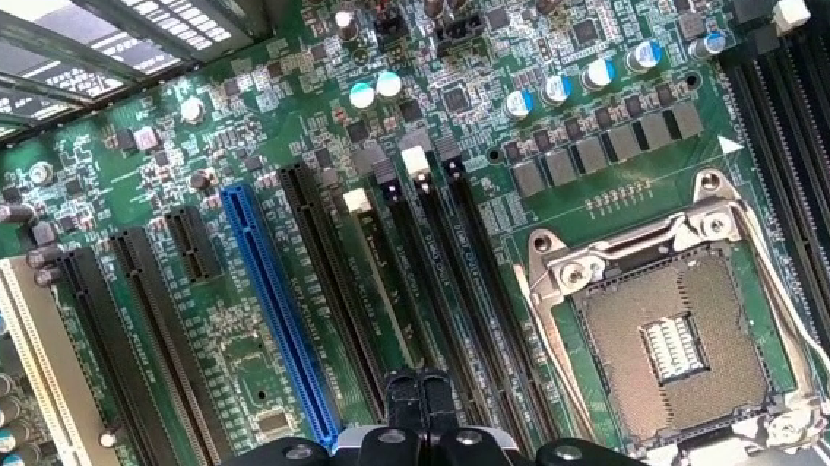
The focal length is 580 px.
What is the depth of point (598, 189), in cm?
18.5
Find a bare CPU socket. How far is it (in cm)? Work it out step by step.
Location: (665, 341)
Edge pixels: (564, 394), (795, 310)
Apparent size = √((795 − 564)² + (394 − 310)²) = 246 px
Real size ≈ 7.6 cm
Distance from the camera = focal length × real size ÷ apparent size = 580 × 7.6 ÷ 246 = 17.9 cm
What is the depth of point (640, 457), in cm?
18.7
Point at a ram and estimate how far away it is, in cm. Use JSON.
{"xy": [376, 289], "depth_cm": 19.2}
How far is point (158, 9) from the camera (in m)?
0.141
